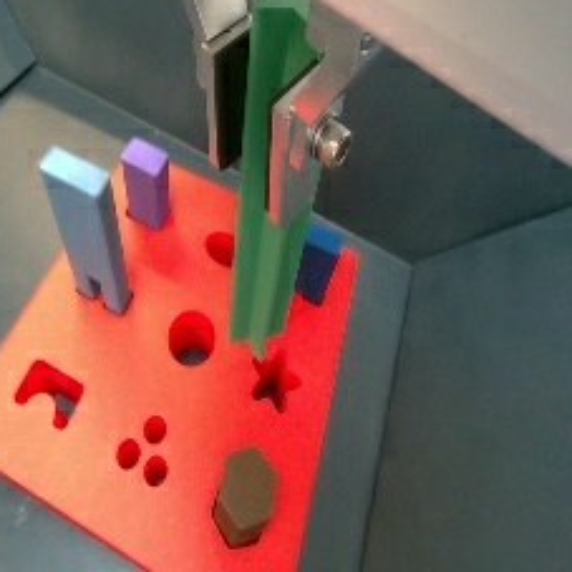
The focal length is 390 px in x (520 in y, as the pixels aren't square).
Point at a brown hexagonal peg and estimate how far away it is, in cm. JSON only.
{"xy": [243, 502], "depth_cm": 20.3}
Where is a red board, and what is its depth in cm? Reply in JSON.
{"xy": [79, 394], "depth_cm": 29.0}
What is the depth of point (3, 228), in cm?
38.6
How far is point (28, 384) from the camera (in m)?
0.278
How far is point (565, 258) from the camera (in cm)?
30.2
